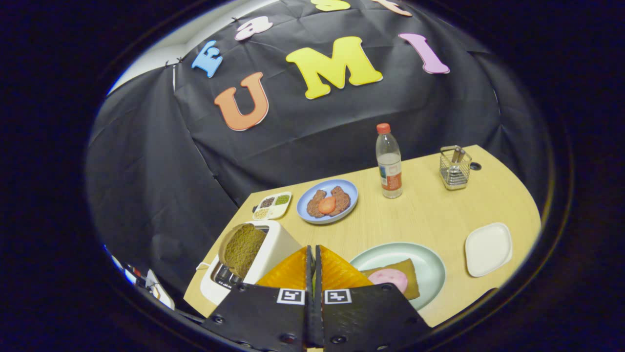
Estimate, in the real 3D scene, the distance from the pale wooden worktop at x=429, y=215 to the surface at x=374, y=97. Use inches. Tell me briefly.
distance from the pale wooden worktop at x=429, y=215 to the surface at x=374, y=97 is roughly 22 inches
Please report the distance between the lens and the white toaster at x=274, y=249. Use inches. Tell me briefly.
The z-distance from the camera to the white toaster at x=274, y=249 is 7 inches.
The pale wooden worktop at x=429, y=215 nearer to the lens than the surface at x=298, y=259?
No.
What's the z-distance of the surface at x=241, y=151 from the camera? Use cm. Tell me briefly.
Looking through the camera, the surface at x=241, y=151 is about 78 centimeters away.
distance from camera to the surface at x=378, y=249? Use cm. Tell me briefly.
Seen from the camera, the surface at x=378, y=249 lies at a depth of 27 centimeters.
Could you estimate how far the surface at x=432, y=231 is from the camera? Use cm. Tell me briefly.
In this image, the depth of the surface at x=432, y=231 is roughly 27 centimeters.
